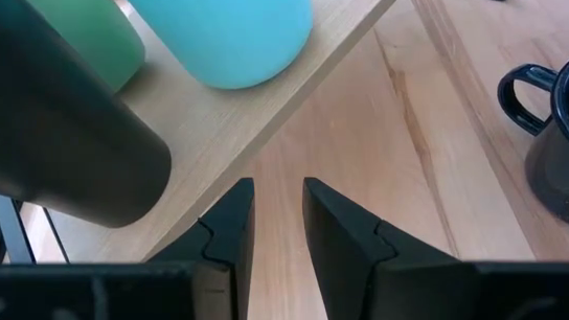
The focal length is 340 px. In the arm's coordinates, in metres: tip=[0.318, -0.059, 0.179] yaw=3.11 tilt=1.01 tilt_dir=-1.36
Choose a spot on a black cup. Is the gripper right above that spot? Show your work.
Black cup: pixel (553, 157)
Going straight down, the gripper lands at: (351, 296)
Error right in the picture ≈ 0.133 m
Error up in the picture ≈ 0.057 m
Picture right, in the arm's axes = (cos(yaw), sin(yaw)) = (cos(3.11), sin(3.11)) = (-1.000, 0.032)
Picture up, in the arm's axes = (-sin(yaw), cos(yaw)) = (-0.032, -1.000)
Move = error right × picture right + error up × picture up = 0.133 × (-1.000, 0.032) + 0.057 × (-0.032, -1.000) = (-0.135, -0.053) m
New position = tip + move = (0.318, -0.059) + (-0.135, -0.053) = (0.183, -0.112) m
Length of the move = √((-0.135)² + (-0.053)²) = 0.145 m
Lined up (within 0.02 m)? 0.145 ≥ 0.02, so no
